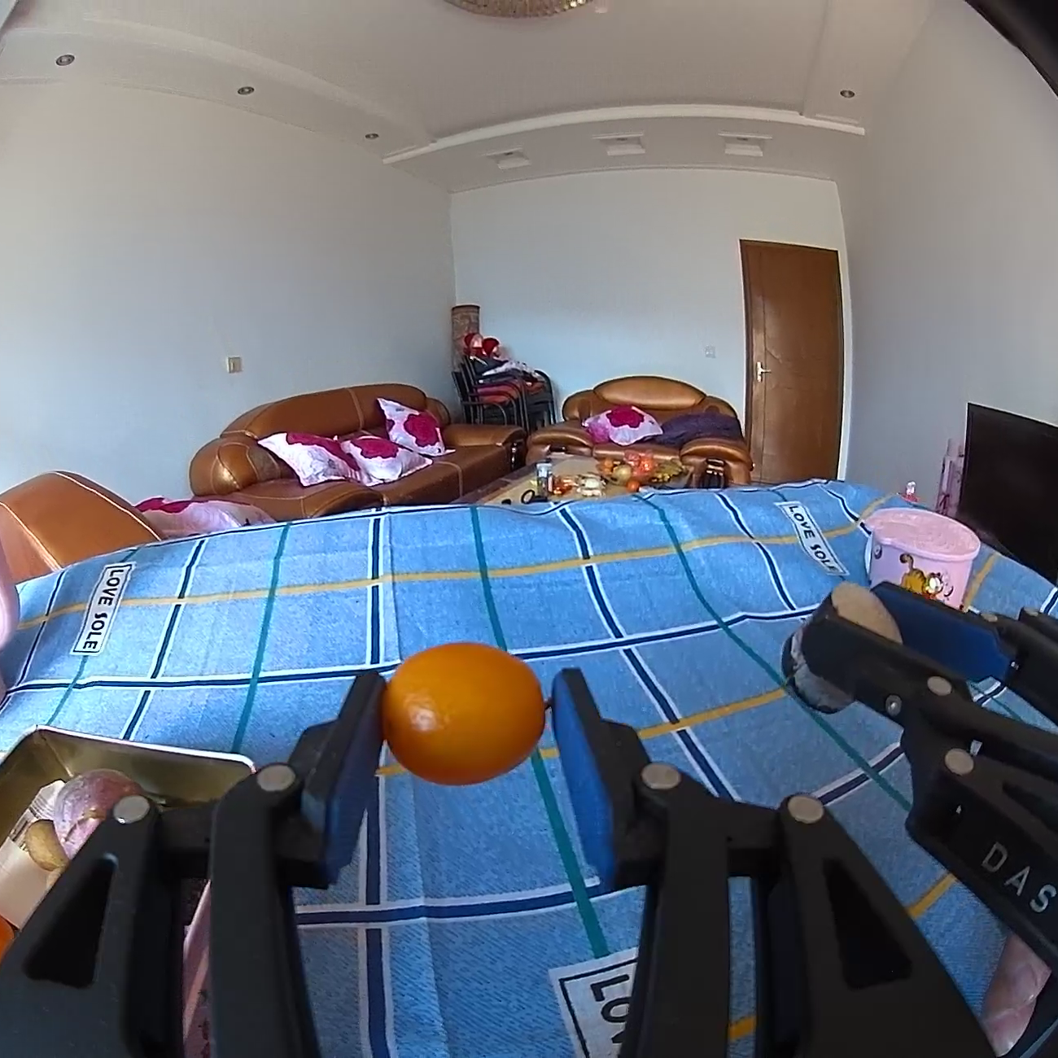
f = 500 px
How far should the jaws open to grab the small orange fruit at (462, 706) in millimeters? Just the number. 37
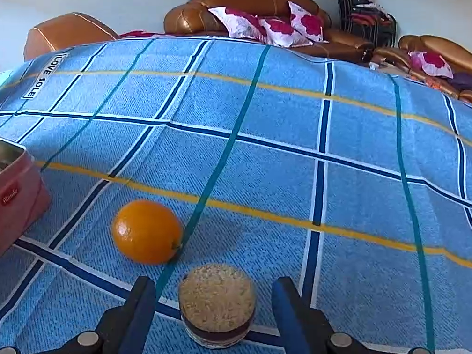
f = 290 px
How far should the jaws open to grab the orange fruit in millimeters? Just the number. 39
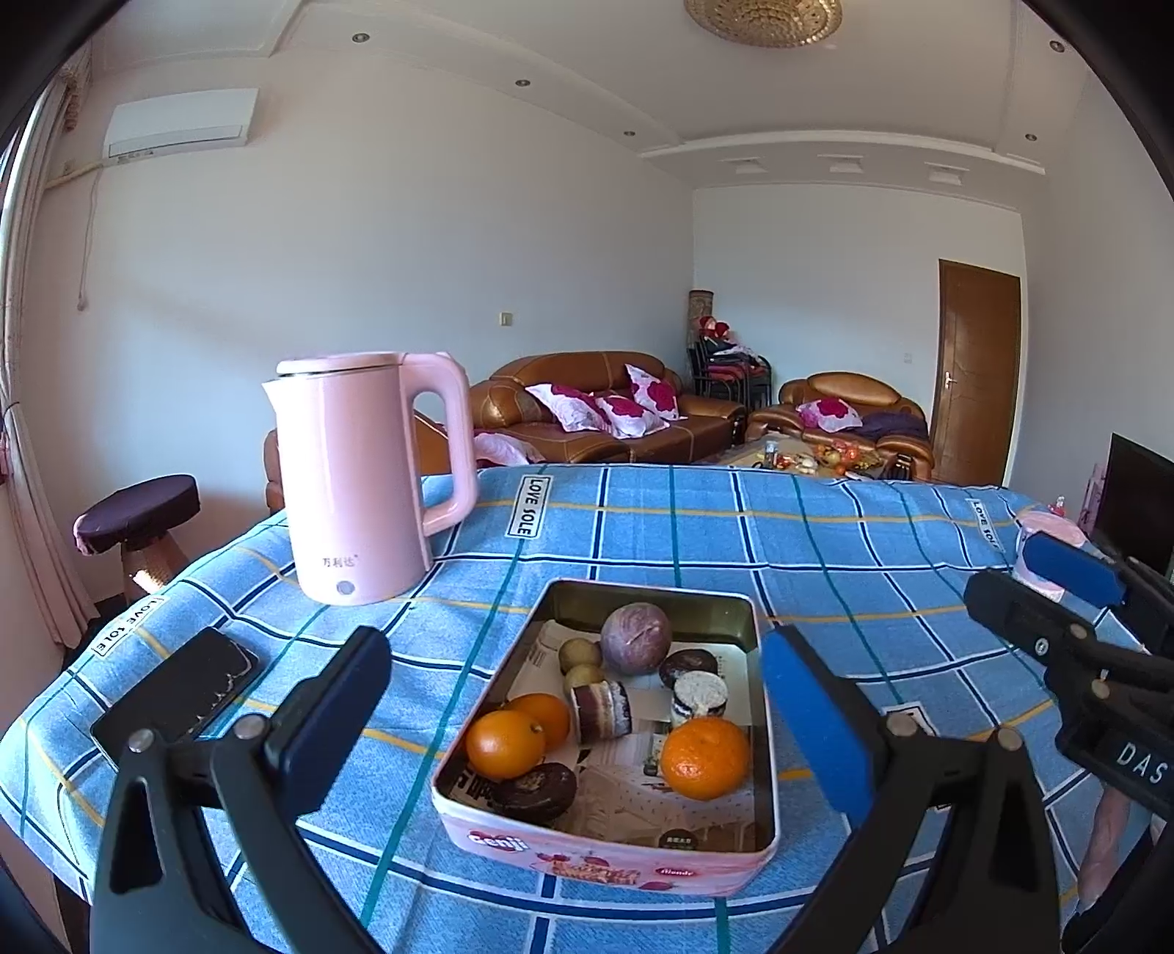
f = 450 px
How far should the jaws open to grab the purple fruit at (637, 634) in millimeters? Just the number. 45
